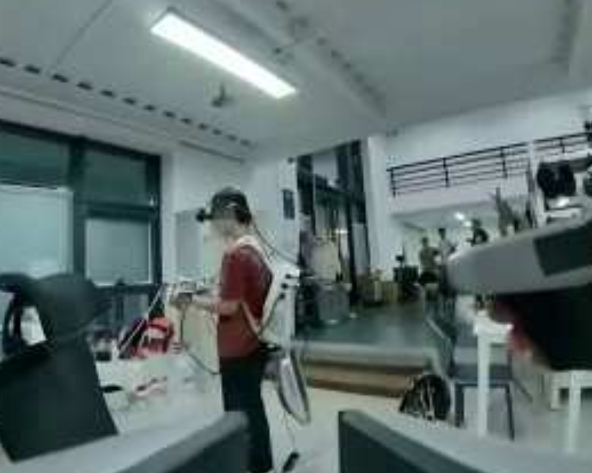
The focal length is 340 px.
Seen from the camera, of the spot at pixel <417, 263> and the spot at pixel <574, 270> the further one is the spot at pixel <417, 263>.
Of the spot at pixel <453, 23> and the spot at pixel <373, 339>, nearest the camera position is the spot at pixel <453, 23>.
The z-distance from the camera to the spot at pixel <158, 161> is 12.2 ft.
